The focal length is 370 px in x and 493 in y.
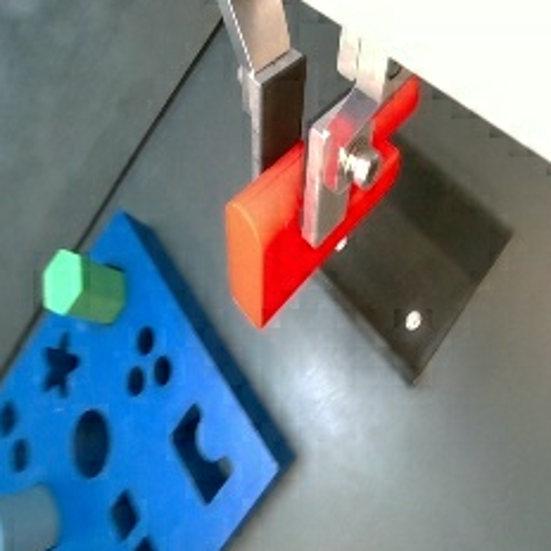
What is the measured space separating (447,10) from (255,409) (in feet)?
0.88

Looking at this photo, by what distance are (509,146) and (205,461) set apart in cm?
31.2

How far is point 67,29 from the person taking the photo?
1.177ft

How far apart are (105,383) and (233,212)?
24.4cm

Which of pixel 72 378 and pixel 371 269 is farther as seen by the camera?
pixel 72 378

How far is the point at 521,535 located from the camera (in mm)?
252

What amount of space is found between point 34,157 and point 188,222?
6.64 inches

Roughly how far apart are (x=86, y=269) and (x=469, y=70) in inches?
11.46

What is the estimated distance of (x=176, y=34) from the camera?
15.30 inches

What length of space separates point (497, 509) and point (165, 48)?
1.401 ft

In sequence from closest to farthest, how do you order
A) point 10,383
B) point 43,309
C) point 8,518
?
point 8,518, point 10,383, point 43,309

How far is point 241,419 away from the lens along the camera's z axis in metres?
0.28

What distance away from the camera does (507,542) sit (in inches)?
10.00

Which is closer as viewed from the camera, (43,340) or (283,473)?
(283,473)

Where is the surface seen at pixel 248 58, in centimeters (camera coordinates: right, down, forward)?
(-0.9, -5.5, 12.4)

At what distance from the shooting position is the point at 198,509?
0.28 m

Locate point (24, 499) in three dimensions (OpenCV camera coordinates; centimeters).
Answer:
(-20.5, 13.8, 30.0)

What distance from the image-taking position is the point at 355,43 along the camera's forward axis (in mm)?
100

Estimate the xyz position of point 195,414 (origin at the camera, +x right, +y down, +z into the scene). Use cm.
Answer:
(-6.5, 8.6, 30.5)

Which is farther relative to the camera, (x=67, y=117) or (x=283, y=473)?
(x=67, y=117)

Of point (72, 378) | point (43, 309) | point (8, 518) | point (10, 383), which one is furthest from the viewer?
point (43, 309)

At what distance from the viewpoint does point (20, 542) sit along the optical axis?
0.924ft

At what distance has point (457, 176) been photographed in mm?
302
